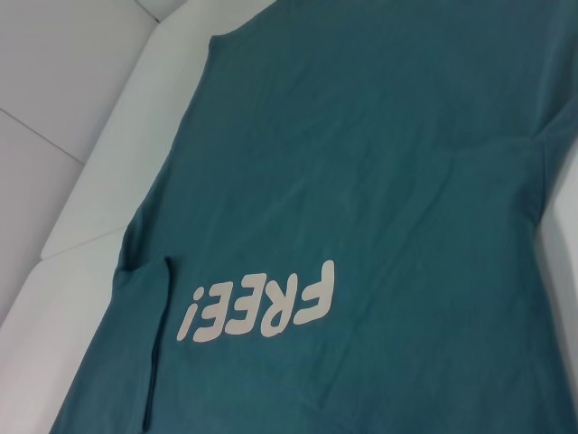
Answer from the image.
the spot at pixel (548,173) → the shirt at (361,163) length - 15.6 centimetres
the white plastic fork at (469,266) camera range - not visible
